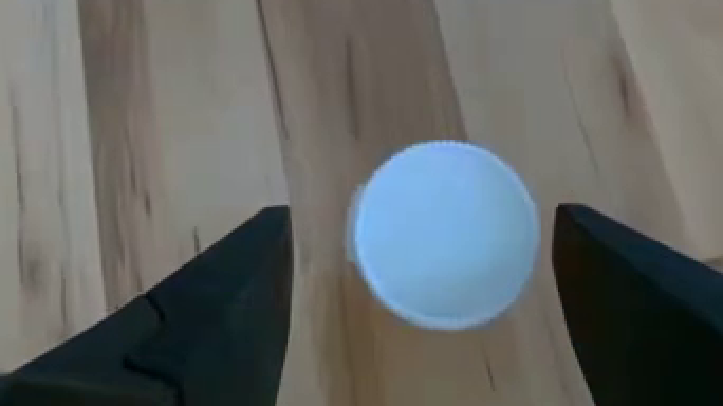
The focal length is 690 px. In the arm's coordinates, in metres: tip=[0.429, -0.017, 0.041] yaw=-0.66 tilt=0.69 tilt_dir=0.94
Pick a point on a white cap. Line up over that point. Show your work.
White cap: at (445, 235)
Where the gripper would land: (434, 234)
Error right in the picture ≈ 0.000 m
Error up in the picture ≈ -0.002 m
Picture right, in the arm's axes = (cos(yaw), sin(yaw)) = (cos(-0.66), sin(-0.66)) = (0.790, -0.613)
Picture up, in the arm's axes = (-sin(yaw), cos(yaw)) = (0.613, 0.790)
Move = error right × picture right + error up × picture up = 0.000 × (0.790, -0.613) + (-0.002) × (0.613, 0.790) = (-0.001, -0.002) m
Target = tip + move = (0.429, -0.017) + (-0.001, -0.002) = (0.428, -0.019) m
Length of the move = √((-0.001)² + (-0.002)²) = 0.002 m
Lined up before moving (within 0.02 m)? 0.002 < 0.02, so yes
